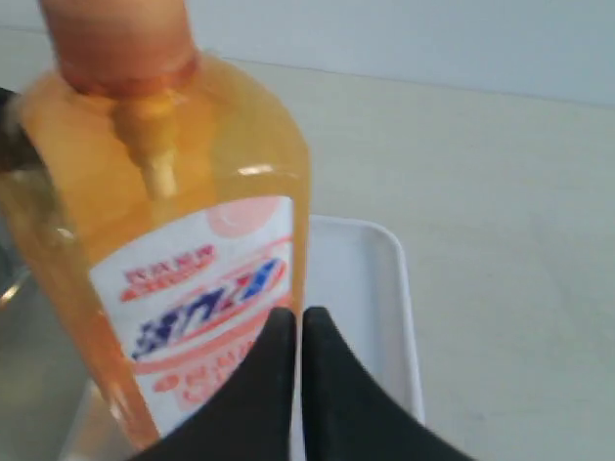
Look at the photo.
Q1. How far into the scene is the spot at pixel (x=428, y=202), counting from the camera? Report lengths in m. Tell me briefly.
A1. The z-distance from the camera to the spot at pixel (x=428, y=202) is 0.451 m.

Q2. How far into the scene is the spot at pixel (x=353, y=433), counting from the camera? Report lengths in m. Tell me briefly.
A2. The z-distance from the camera to the spot at pixel (x=353, y=433) is 0.068 m.

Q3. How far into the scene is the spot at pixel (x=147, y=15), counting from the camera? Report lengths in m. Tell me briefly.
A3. The z-distance from the camera to the spot at pixel (x=147, y=15) is 0.115 m.

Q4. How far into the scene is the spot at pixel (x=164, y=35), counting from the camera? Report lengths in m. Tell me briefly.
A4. The z-distance from the camera to the spot at pixel (x=164, y=35) is 0.119 m.

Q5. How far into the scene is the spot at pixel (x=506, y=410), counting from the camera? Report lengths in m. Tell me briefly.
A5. The z-distance from the camera to the spot at pixel (x=506, y=410) is 0.315 m.

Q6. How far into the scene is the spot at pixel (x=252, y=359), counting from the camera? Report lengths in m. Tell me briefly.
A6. The z-distance from the camera to the spot at pixel (x=252, y=359) is 0.090 m.

